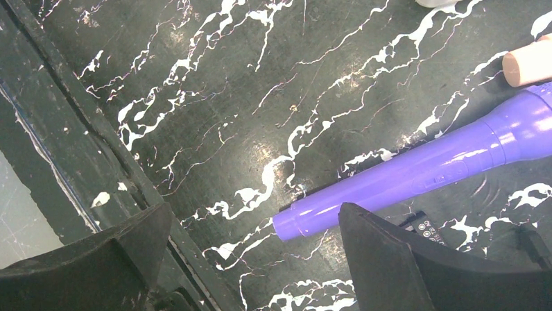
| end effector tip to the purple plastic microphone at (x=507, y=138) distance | 17.4 cm |
